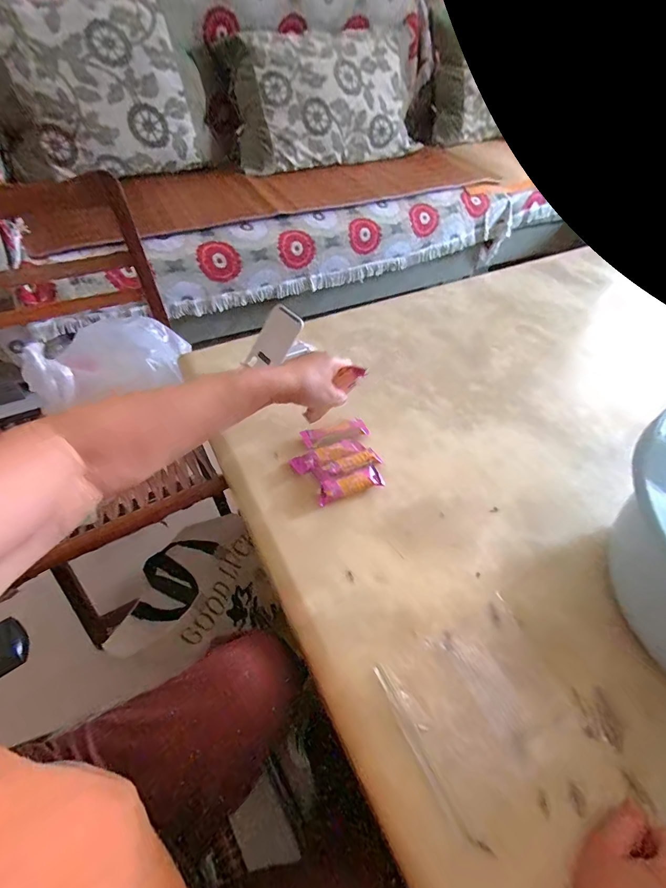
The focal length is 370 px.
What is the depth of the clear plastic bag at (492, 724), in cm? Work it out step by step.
Edges: (441, 630), (542, 823)
Real size: about 20.5 cm
Size in the image = sqrt((542 - 441)^2 + (823 - 630)^2) = 218 px
Depth = focal length * real size / size in the image = 370 * 20.5 / 218 = 34.8 cm
